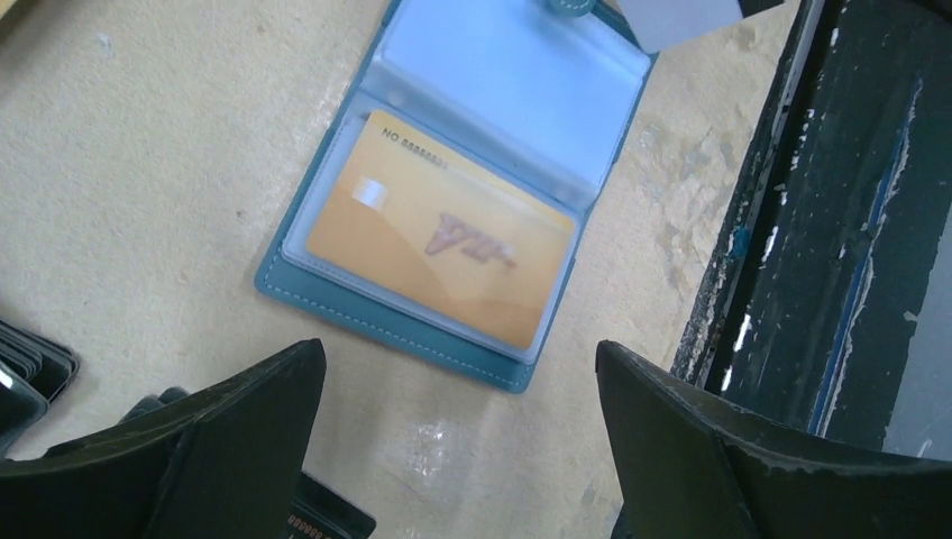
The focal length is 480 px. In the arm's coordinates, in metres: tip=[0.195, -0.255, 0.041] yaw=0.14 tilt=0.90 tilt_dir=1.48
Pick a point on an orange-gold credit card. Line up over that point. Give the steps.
Orange-gold credit card: pixel (428, 225)
Where the gripper would land: (441, 344)
Offset right in the image ≈ -0.006 m
Offset up in the image ≈ 0.041 m
Image right, in the arm's axes = (cos(yaw), sin(yaw)) = (cos(0.14), sin(0.14)) = (0.990, 0.140)
Image up, in the arm's axes = (-sin(yaw), cos(yaw)) = (-0.140, 0.990)
Move = offset right · image right + offset up · image up = -0.006 · (0.990, 0.140) + 0.041 · (-0.140, 0.990) = (-0.012, 0.040) m
New position = tip + move = (0.195, -0.255) + (-0.012, 0.040) = (0.183, -0.215) m
Length of the move = √((-0.012)² + 0.040²) = 0.042 m
Already lined up (within 0.02 m)? 0.042 ≥ 0.02, so no
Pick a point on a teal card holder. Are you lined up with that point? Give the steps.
Teal card holder: pixel (523, 92)
Where the gripper would land: (441, 344)
Offset right in the image ≈ 0.029 m
Offset up in the image ≈ 0.092 m
Image right, in the arm's axes = (cos(yaw), sin(yaw)) = (cos(0.14), sin(0.14)) = (0.990, 0.140)
Image up, in the arm's axes = (-sin(yaw), cos(yaw)) = (-0.140, 0.990)
Move = offset right · image right + offset up · image up = 0.029 · (0.990, 0.140) + 0.092 · (-0.140, 0.990) = (0.016, 0.095) m
New position = tip + move = (0.195, -0.255) + (0.016, 0.095) = (0.211, -0.160) m
Length of the move = √(0.016² + 0.095²) = 0.096 m
Lined up (within 0.02 m)? 0.096 ≥ 0.02, so no
